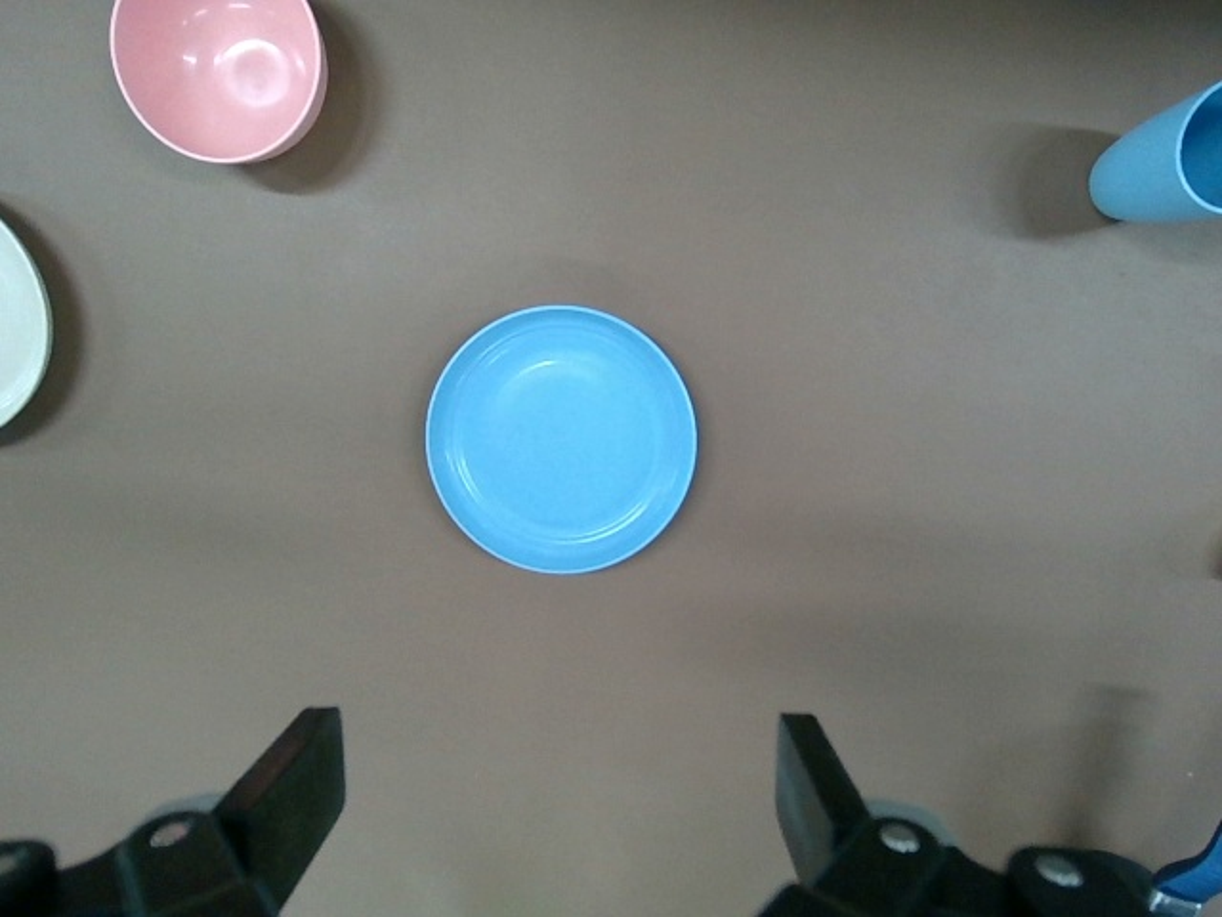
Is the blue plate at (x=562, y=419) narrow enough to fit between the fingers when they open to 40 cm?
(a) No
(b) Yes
b
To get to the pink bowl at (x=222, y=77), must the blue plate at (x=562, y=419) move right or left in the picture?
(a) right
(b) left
b
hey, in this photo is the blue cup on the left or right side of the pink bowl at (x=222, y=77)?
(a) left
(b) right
b
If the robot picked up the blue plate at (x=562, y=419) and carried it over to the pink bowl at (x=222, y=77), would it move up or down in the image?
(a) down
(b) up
b
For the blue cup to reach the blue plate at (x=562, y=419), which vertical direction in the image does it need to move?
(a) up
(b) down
b
